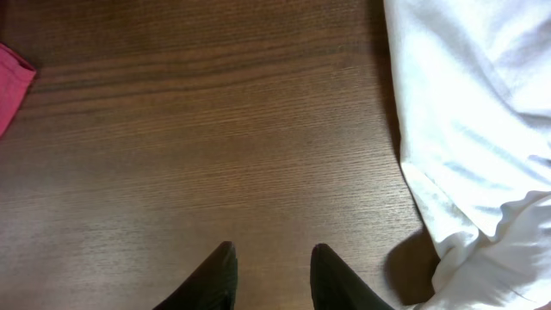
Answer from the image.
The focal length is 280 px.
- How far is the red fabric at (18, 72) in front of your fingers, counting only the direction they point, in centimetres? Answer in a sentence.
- To be level with the red fabric at (18, 72), the gripper must still advance 14.2 centimetres.
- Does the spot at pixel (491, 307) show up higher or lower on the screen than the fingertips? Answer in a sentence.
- The spot at pixel (491, 307) is lower in the image.
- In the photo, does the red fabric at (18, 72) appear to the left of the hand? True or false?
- true
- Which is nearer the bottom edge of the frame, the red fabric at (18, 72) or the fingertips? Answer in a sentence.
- The fingertips are nearer the bottom of the frame than the red fabric at (18, 72).
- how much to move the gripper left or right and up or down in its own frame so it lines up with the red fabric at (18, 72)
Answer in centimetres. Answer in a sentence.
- Aligning the claw with the red fabric at (18, 72) in the end effector's frame takes 19.3 centimetres to the left and 4.0 centimetres up.
